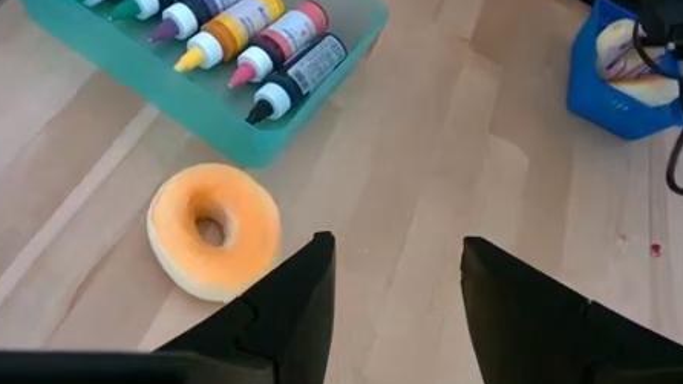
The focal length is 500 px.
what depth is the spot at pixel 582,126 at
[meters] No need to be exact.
0.54 meters
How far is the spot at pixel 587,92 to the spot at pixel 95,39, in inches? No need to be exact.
19 inches
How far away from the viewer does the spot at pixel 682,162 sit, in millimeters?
563 millimeters
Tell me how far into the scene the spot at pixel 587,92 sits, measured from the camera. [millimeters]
519 millimeters
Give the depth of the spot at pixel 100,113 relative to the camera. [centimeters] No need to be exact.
38 centimeters
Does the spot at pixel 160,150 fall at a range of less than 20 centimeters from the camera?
no
